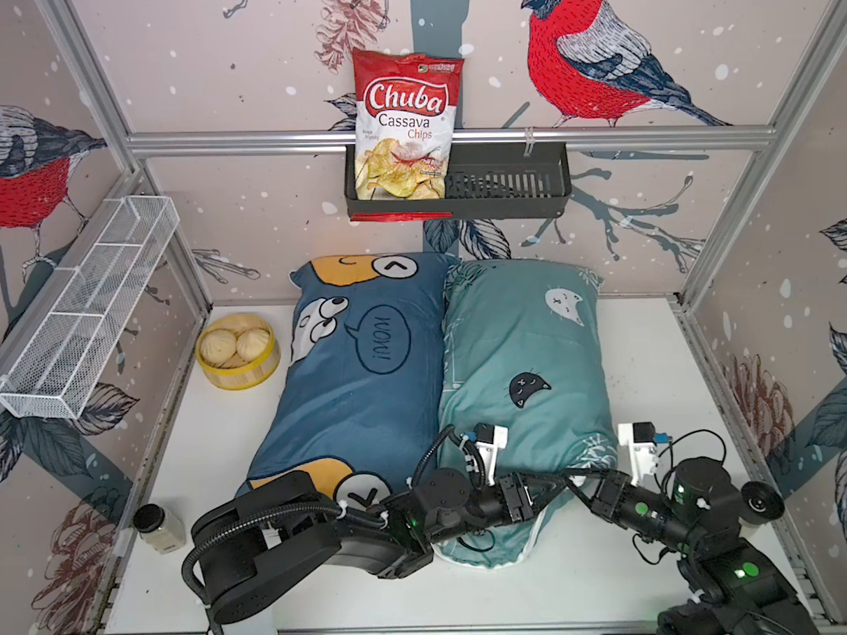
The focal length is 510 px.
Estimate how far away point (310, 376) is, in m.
0.933
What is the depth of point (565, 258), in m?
1.202
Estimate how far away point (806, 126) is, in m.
0.900
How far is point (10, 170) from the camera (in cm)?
71.8
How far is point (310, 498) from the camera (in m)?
0.522
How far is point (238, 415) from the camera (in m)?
1.046
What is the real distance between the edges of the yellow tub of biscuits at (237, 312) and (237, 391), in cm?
19.5
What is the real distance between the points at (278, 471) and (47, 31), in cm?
77.0
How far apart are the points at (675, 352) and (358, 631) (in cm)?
87.1
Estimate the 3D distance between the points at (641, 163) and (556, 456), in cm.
62.2
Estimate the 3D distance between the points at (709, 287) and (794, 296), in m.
0.290
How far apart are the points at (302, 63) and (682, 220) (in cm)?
83.5
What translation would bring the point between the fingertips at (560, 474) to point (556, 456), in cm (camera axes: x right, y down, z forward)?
0.6, -1.7, 4.6
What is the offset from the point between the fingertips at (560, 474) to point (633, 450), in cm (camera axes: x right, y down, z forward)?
8.7, -4.6, -5.0
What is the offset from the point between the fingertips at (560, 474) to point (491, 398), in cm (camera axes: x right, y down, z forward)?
-8.6, -10.0, 12.3
